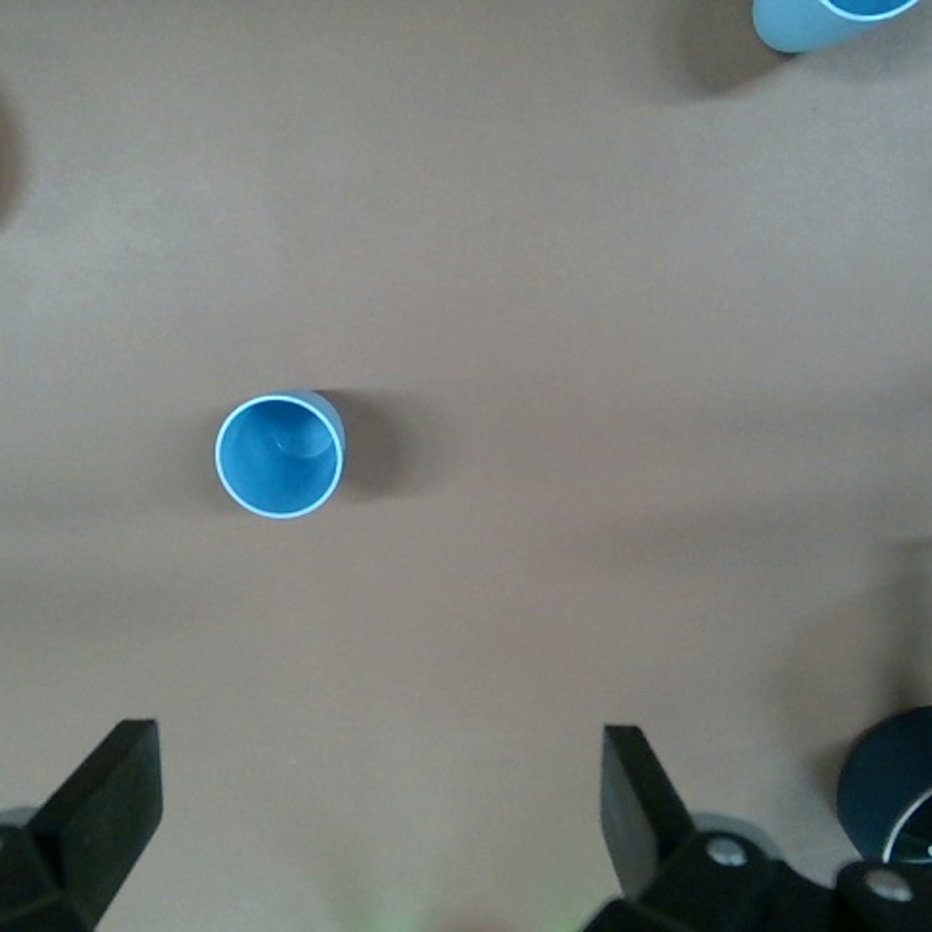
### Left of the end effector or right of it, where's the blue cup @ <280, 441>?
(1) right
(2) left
2

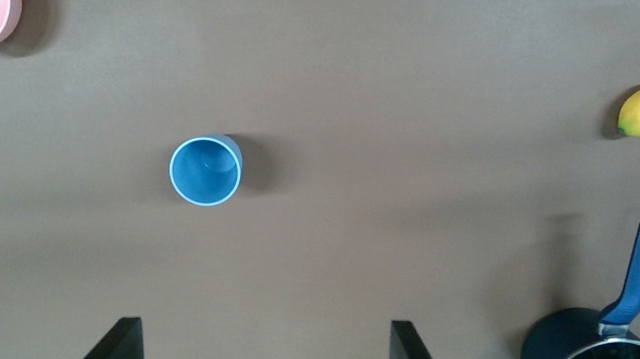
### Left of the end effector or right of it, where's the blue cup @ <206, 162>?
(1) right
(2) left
2

